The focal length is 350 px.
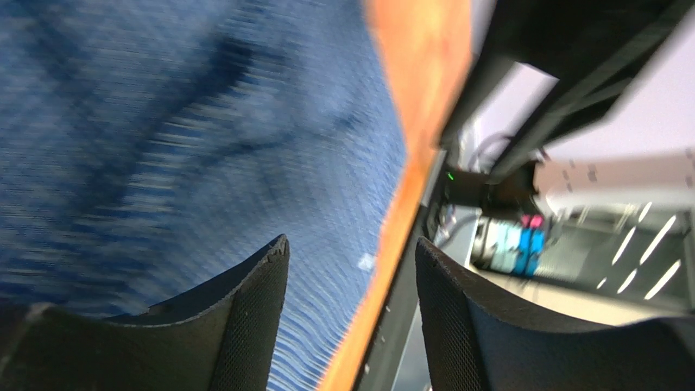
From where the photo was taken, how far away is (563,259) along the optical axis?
161.59 inches

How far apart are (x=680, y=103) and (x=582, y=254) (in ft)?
13.605

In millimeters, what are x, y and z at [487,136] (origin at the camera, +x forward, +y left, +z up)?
(818, -314, 146)

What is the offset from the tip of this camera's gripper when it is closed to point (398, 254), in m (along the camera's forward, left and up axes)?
(0.290, -0.058, -0.050)

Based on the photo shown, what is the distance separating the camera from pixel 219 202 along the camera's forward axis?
0.486 ft

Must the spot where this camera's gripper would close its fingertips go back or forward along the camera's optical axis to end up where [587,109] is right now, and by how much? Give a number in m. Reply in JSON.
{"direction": "forward", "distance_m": 0.021}

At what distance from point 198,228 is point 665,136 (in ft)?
2.710

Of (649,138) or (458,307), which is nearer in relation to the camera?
(458,307)

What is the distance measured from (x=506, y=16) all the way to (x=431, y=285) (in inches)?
4.57

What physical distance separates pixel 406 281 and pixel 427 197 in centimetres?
12.2

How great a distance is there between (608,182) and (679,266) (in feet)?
15.167

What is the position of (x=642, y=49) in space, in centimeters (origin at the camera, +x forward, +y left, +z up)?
(14.4, -12.0, 6.2)

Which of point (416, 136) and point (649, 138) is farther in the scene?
point (649, 138)

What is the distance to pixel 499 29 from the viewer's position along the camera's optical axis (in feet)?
0.486

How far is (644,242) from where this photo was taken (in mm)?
3934

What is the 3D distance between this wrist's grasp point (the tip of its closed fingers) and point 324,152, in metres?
0.076

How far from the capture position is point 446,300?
96 millimetres

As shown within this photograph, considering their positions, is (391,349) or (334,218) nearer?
(334,218)

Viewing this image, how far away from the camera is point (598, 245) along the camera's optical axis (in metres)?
4.071

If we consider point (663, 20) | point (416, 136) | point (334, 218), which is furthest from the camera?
point (416, 136)

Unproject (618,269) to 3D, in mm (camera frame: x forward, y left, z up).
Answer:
(3869, -2950, -779)

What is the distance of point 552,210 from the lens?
0.475 meters

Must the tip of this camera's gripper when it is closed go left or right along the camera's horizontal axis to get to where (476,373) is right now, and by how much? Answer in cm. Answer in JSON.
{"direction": "right", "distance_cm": 2.6}

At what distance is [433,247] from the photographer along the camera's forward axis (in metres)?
0.127

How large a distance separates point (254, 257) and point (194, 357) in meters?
0.055

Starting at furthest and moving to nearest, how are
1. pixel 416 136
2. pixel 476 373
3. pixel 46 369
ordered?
pixel 416 136, pixel 476 373, pixel 46 369

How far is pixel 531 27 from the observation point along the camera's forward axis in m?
0.160
